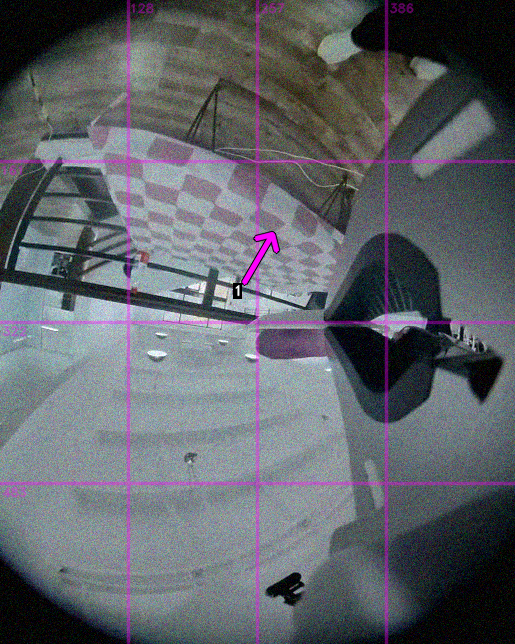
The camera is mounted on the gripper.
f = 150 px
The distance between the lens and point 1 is 16.9 inches.
